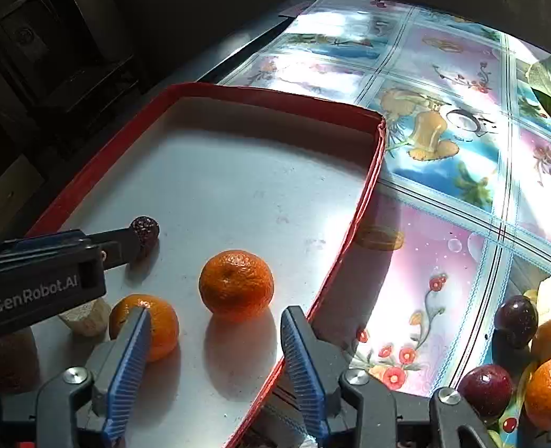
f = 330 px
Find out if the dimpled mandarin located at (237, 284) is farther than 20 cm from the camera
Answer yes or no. no
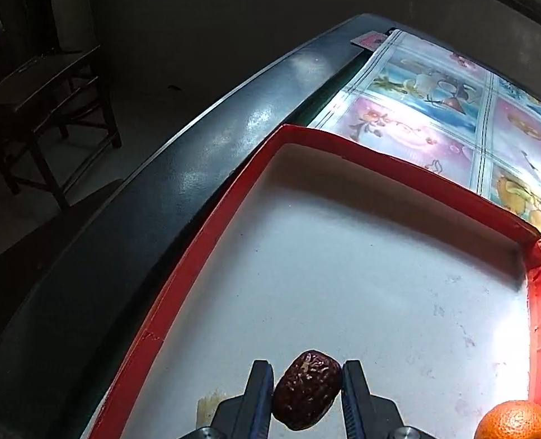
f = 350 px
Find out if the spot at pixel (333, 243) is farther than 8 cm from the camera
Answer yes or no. yes
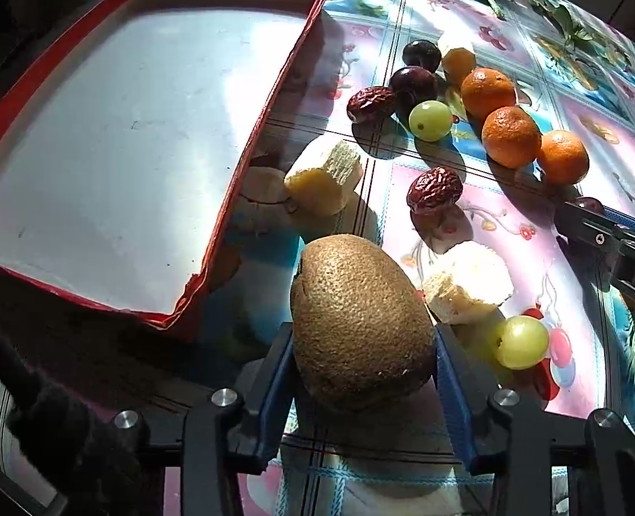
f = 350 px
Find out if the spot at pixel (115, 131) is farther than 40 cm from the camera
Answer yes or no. no
